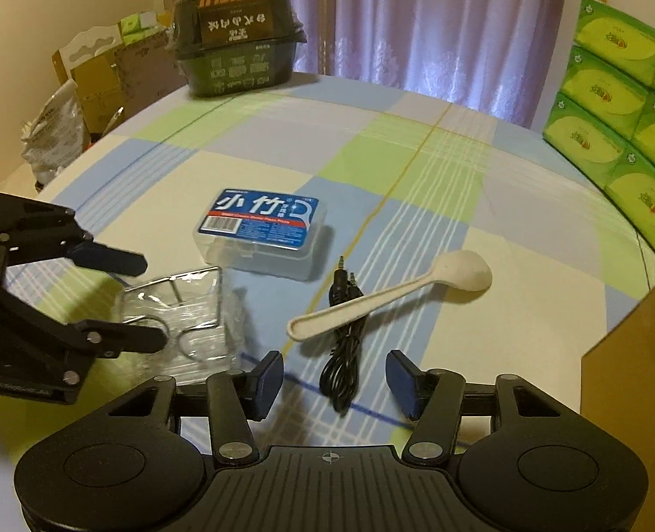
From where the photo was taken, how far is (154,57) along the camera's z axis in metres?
0.855

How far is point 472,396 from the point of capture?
0.259 feet

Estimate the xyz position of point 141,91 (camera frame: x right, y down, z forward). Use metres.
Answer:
(-0.634, -0.605, 0.862)

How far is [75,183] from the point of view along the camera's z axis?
1.018 feet

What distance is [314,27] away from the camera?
1067 millimetres

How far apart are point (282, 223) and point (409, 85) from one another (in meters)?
1.298

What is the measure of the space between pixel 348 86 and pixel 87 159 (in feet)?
1.333

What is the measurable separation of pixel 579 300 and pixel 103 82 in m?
1.261

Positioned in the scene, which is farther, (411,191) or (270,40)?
(270,40)

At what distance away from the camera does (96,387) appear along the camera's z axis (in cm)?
16.1

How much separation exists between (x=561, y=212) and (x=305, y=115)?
32.1 centimetres

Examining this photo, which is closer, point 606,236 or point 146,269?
point 146,269

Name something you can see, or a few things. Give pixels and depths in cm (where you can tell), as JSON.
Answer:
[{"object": "cardboard box", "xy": [635, 370]}, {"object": "cream spoon", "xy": [392, 298], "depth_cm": 18.7}, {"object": "black audio cable", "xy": [344, 357]}, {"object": "dark green lidded tub", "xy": [240, 40], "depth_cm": 36.2}, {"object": "blue-labelled clear box", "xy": [262, 231]}]

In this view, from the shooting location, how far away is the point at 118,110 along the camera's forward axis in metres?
0.828

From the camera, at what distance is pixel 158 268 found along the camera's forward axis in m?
0.225

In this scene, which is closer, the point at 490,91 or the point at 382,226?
the point at 382,226

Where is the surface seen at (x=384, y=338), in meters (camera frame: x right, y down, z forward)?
(0.034, 0.044, 0.190)

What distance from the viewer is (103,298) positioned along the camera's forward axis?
0.679ft
